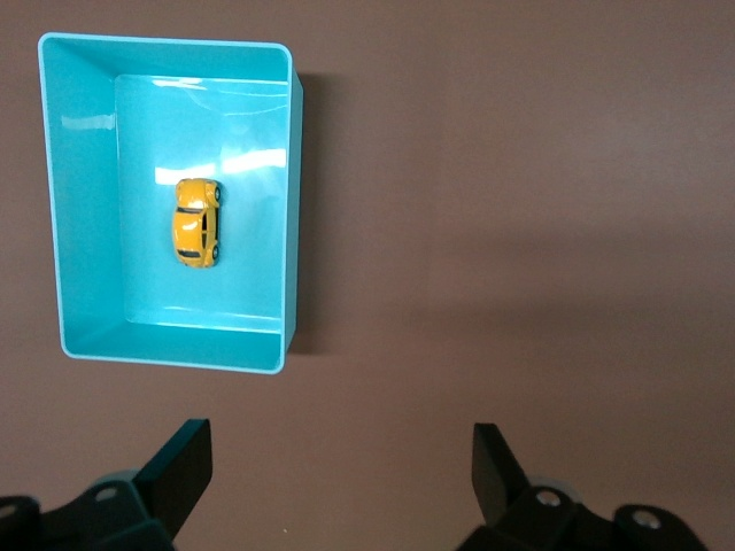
(1) Could you estimate how far the surface at (94, 327) is from the camera?
Solution: 509 mm, roughly.
(2) Say how far the surface at (481, 243) is from the surface at (210, 148).
Solution: I get 337 mm.
(3) Checking: how far is the surface at (484, 31) from the surface at (595, 78)?
Solution: Estimated: 133 mm.
(4) Range to the surface at (210, 148)?
Solution: Looks like 518 mm.
(5) What depth would a depth sensor at the camera report for the surface at (484, 31)?
Solution: It's about 481 mm away.
(6) So how far away from us is the surface at (481, 243) in this picture?
Solution: Its depth is about 525 mm.
(7) I'd like the distance from the camera to the surface at (595, 78).
Solution: 486 mm.
